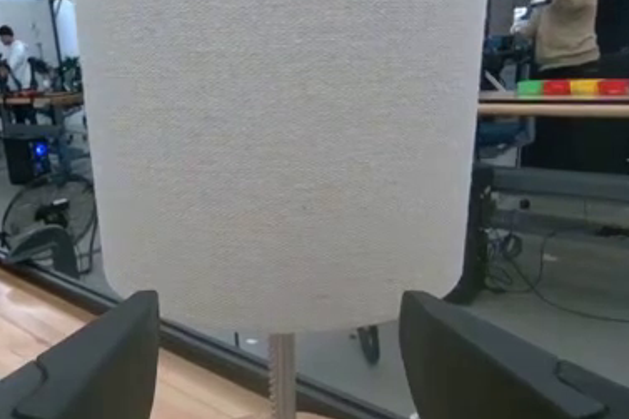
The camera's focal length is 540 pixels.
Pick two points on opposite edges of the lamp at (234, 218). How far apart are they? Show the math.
Actual span ≈ 13.3 cm
Edges: (100, 218), (464, 218)
Span in the image = 464 - 100 = 364 px
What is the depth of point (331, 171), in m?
0.18
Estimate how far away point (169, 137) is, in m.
0.19
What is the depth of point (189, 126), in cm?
18.3
